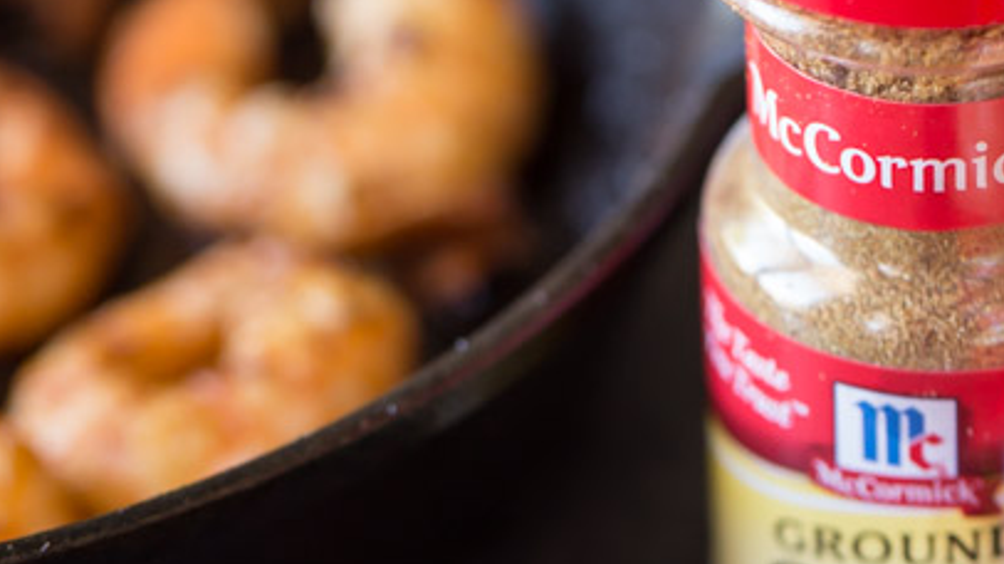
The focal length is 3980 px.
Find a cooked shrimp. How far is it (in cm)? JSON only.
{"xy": [372, 95], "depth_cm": 48.4}
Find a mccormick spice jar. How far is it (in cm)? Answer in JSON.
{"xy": [896, 147], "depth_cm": 35.3}
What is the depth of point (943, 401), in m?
0.368
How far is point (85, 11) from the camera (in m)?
0.519
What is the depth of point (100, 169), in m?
0.486
